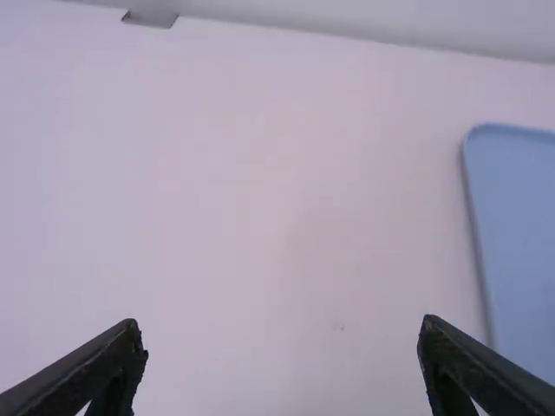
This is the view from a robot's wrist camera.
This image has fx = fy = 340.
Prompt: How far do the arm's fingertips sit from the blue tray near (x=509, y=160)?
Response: About 11.8 inches.

